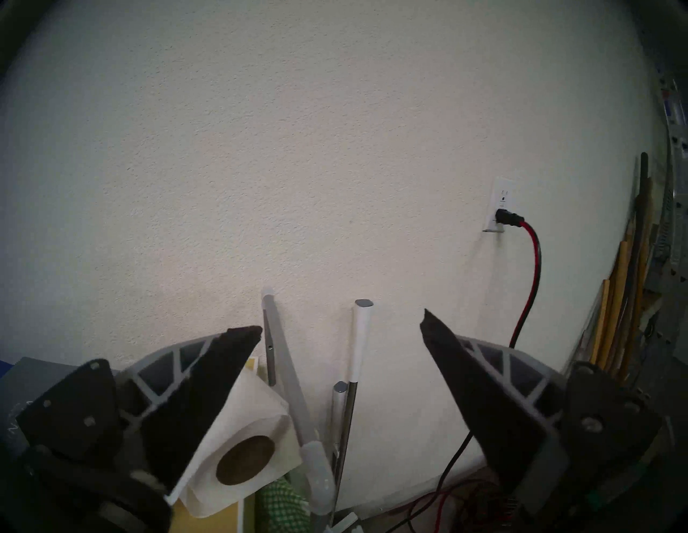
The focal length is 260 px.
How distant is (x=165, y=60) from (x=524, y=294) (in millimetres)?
865

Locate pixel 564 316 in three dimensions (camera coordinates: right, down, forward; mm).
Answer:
(759, 188, 777)

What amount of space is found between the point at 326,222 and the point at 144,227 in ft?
0.838

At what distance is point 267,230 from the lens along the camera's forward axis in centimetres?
38.1

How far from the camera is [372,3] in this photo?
32.0 cm

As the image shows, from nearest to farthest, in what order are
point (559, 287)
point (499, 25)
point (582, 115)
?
point (499, 25) < point (582, 115) < point (559, 287)

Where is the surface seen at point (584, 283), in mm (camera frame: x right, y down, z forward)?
(834, 76, 767)

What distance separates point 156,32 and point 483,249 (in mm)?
666

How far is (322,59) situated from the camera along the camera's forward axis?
0.330m

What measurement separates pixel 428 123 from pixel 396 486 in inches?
41.27

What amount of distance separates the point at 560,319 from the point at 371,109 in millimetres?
898

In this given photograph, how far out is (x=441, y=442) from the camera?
0.753 meters

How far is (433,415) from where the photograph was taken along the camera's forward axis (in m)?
0.678

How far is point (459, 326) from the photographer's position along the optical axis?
591 mm

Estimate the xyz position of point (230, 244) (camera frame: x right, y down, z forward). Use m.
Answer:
(-0.157, -0.024, 0.369)

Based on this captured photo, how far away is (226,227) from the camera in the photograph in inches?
14.18

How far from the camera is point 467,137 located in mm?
443

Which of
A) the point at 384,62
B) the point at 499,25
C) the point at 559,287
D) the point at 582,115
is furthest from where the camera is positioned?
the point at 559,287

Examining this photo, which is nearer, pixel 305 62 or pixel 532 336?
pixel 305 62

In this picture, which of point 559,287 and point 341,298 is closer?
point 341,298

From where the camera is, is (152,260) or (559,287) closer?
(152,260)

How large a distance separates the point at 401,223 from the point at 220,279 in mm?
309

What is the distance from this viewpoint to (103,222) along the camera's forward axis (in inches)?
11.86
